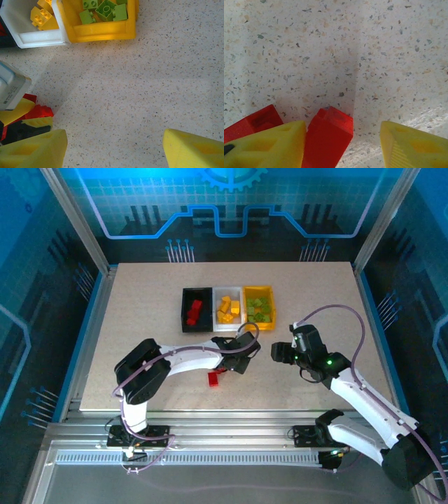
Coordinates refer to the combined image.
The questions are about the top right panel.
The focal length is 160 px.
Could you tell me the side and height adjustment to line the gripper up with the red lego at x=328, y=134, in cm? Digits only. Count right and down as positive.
-0.8, +0.0
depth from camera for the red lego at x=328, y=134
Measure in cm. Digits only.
9.0
